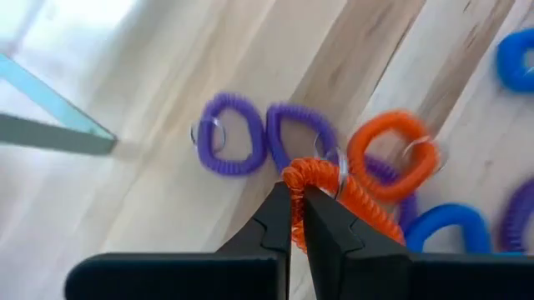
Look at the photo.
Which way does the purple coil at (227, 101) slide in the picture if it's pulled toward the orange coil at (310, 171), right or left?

Right

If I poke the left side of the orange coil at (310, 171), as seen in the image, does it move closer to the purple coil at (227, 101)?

No

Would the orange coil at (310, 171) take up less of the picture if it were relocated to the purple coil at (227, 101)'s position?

Yes

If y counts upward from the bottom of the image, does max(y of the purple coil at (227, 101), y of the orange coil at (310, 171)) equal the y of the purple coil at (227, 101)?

Yes

